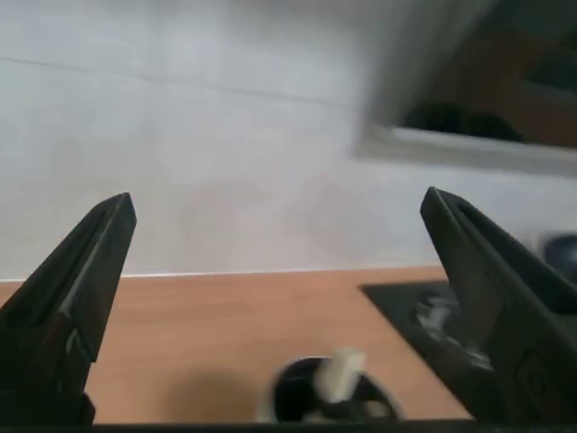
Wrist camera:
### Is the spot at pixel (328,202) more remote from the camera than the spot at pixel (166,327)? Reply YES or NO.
YES

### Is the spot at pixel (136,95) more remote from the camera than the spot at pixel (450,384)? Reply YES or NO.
NO

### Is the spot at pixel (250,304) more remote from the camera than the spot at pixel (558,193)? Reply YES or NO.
NO

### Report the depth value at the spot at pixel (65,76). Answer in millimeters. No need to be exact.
588 millimetres

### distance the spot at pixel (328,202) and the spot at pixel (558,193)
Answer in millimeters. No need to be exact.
870 millimetres

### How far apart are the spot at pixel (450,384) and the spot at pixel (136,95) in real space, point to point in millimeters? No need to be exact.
789 millimetres

